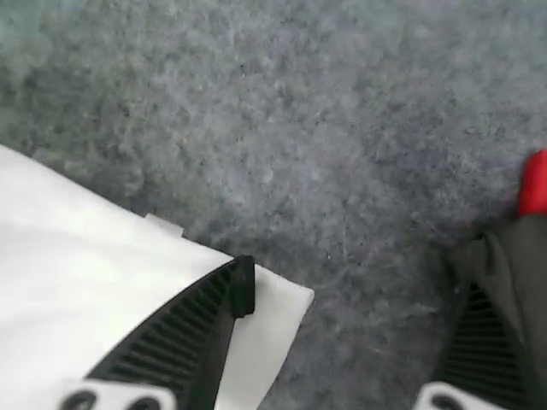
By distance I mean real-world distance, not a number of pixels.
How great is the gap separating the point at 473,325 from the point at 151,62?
14.6 cm

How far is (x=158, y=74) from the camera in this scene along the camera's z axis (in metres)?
0.156

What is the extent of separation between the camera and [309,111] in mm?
168

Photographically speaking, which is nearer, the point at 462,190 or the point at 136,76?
the point at 136,76

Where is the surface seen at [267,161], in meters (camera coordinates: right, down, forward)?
(-0.006, -0.019, 0.162)

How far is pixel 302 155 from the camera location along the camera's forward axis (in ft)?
0.543

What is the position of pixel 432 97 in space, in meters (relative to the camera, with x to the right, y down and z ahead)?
(0.071, -0.050, 0.180)

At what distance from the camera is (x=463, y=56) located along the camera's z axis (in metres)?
0.186

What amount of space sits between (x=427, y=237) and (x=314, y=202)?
5.4 centimetres

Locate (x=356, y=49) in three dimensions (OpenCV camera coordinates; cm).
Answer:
(3.4, -7.1, 17.5)

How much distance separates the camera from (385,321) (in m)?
0.165

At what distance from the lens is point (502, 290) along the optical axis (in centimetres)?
13.6

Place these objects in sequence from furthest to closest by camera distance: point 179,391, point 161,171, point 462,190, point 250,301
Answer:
point 462,190, point 161,171, point 250,301, point 179,391

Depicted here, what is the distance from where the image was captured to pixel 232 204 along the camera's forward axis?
157mm

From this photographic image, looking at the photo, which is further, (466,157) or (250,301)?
(466,157)

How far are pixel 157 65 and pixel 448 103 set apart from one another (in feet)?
0.430

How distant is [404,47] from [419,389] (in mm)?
153

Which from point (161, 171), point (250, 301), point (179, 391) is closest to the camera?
point (179, 391)

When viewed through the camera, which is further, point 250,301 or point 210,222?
point 210,222

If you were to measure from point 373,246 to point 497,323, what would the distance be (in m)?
0.075

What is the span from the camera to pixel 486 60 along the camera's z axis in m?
0.188

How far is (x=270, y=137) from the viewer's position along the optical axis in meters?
0.163

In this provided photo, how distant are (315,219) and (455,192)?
0.068 m
